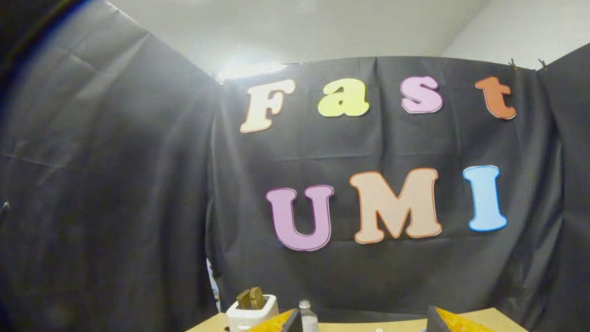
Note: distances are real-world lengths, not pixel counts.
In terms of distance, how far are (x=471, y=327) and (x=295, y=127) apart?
1163mm

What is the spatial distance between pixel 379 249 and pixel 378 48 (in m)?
2.53

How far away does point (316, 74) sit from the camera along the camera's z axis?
127.5cm

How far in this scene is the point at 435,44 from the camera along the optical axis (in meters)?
2.36

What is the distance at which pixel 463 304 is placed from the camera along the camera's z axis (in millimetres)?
659

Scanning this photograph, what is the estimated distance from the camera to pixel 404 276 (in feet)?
2.67

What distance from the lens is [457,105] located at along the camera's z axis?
983 mm

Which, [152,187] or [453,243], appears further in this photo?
[152,187]

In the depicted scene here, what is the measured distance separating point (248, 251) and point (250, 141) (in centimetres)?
60.1

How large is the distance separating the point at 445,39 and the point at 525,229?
109.03 inches

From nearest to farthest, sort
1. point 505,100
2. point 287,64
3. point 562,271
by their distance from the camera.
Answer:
point 562,271 < point 505,100 < point 287,64

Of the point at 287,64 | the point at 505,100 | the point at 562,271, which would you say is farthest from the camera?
the point at 287,64

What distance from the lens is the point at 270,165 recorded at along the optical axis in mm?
1169

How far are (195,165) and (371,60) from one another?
108.6 cm

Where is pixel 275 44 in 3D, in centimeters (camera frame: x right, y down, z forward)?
(-28.6, -139.3, 223.6)

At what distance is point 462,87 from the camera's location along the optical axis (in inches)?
39.65

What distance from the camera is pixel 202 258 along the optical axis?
1.09 meters

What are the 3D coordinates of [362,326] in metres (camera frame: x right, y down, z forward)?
(0.197, 0.617, 0.661)

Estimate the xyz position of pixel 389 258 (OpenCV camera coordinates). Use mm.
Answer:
(360, 411, 860)

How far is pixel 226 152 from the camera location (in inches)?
50.00

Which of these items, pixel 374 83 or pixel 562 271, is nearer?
pixel 562 271

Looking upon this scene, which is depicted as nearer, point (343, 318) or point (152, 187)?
point (343, 318)

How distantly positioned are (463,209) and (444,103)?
0.58 meters
